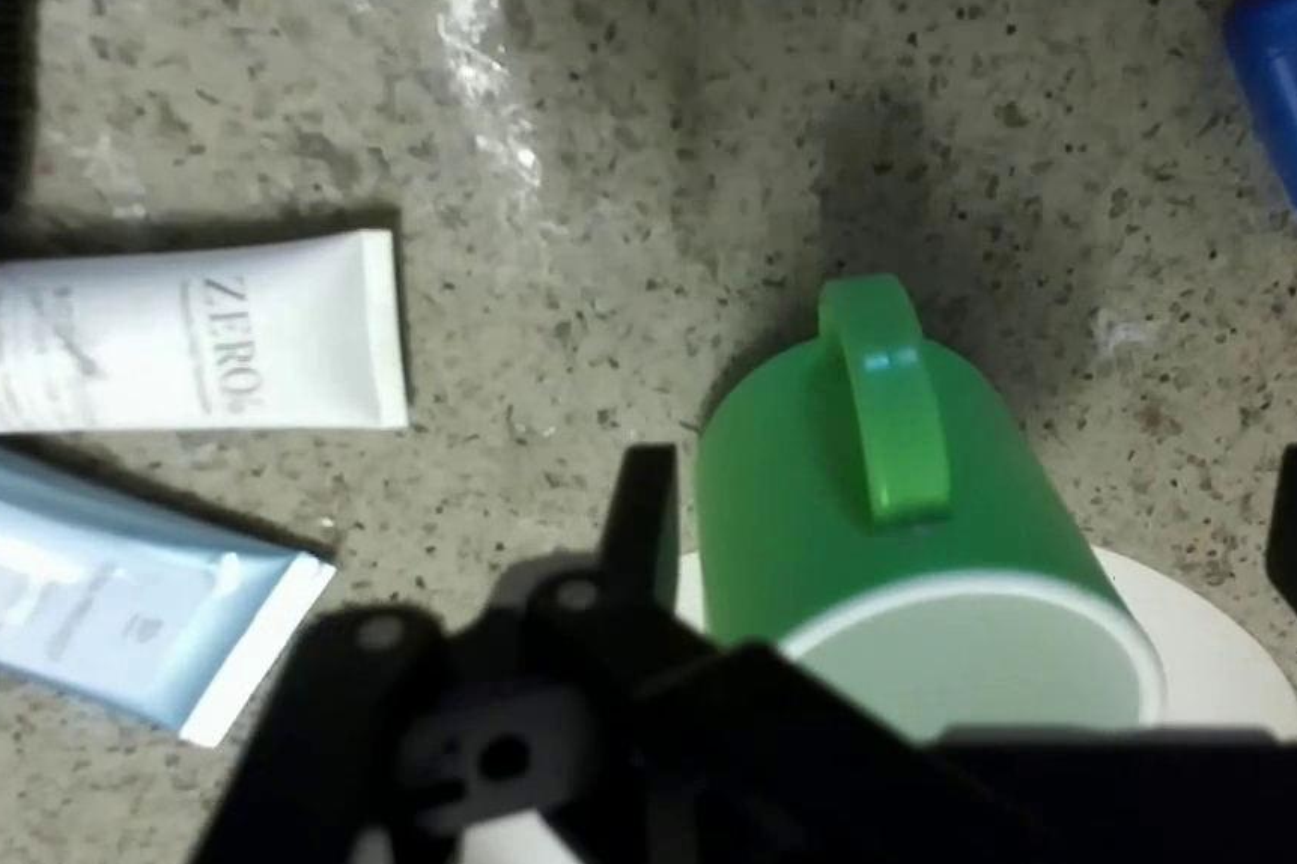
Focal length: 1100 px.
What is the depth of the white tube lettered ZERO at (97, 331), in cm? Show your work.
Actual span ≈ 3.2 cm
Edge pixels: (97, 256), (99, 430)
Span in pixels = √((99 - 97)² + (430 - 256)²) = 174 px
Distance from the camera = focal length × actual span / span in pixels = 1100 × 3.2 / 174 = 20.2 cm
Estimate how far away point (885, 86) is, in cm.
21.1
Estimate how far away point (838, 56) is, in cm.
20.7
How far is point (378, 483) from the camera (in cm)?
24.4
